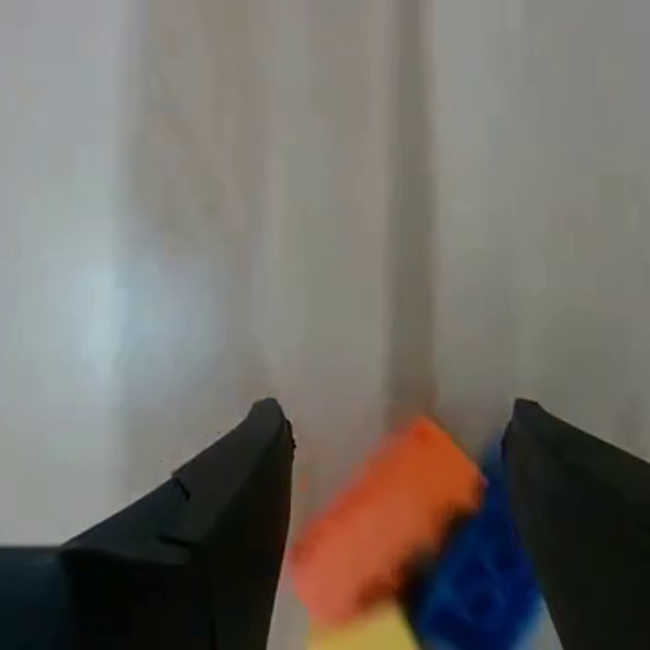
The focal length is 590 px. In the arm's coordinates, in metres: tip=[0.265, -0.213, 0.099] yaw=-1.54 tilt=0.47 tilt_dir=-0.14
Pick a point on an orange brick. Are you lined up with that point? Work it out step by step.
Orange brick: pixel (389, 515)
Going straight down, the gripper lands at: (350, 416)
Gap right in the picture ≈ 0.009 m
Gap up in the picture ≈ -0.027 m
Picture right, in the arm's axes = (cos(yaw), sin(yaw)) = (cos(-1.54), sin(-1.54)) = (0.031, -1.000)
Picture up, in the arm's axes = (-sin(yaw), cos(yaw)) = (1.000, 0.031)
Move = gap right × picture right + gap up × picture up = 0.009 × (0.031, -1.000) + (-0.027) × (1.000, 0.031) = (-0.027, -0.010) m
Target = tip + move = (0.265, -0.213) + (-0.027, -0.010) = (0.238, -0.223) m
Distance to move = √((-0.027)² + (-0.010)²) = 0.029 m
Lined up (within 0.02 m)? 0.029 ≥ 0.02, so no
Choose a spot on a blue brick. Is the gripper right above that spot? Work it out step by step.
Blue brick: pixel (502, 544)
Going straight down, the gripper lands at: (350, 416)
Gap right in the picture ≈ 0.044 m
Gap up in the picture ≈ -0.037 m
Picture right, in the arm's axes = (cos(yaw), sin(yaw)) = (cos(-1.54), sin(-1.54)) = (0.031, -1.000)
Picture up, in the arm's axes = (-sin(yaw), cos(yaw)) = (1.000, 0.031)
Move = gap right × picture right + gap up × picture up = 0.044 × (0.031, -1.000) + (-0.037) × (1.000, 0.031) = (-0.036, -0.045) m
Target = tip + move = (0.265, -0.213) + (-0.036, -0.045) = (0.229, -0.258) m
Distance to move = √((-0.036)² + (-0.045)²) = 0.058 m
Lined up (within 0.02 m)? 0.058 ≥ 0.02, so no
